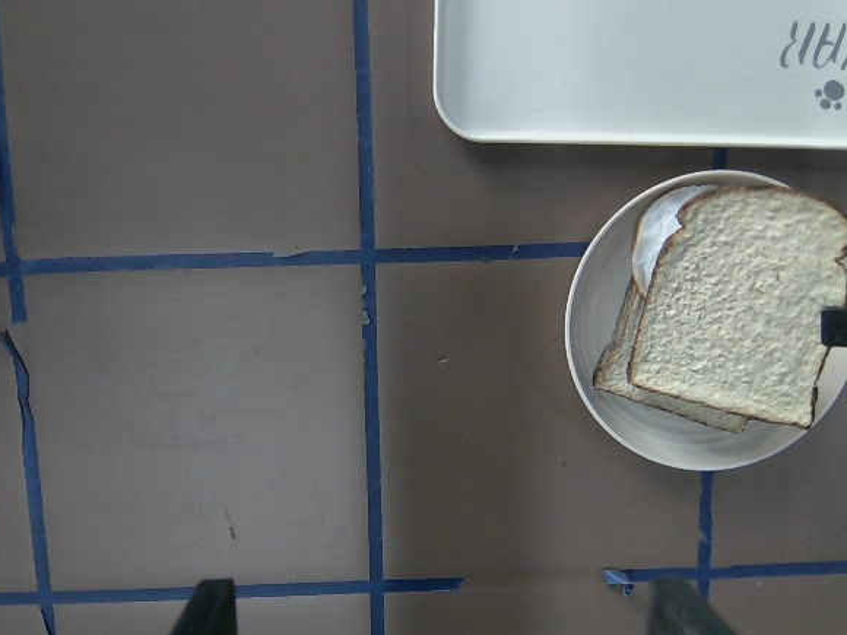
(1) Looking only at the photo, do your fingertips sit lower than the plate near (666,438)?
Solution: Yes.
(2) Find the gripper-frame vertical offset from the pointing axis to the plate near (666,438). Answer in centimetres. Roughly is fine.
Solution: The TCP, moving up or down in the end effector's frame to center on the plate near (666,438), needs to go 4 centimeters down.
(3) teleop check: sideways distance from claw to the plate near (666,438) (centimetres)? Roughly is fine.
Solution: For the plate near (666,438): 18 centimeters to the right.
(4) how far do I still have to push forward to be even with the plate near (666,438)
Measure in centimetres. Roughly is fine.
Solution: About 31 centimeters.
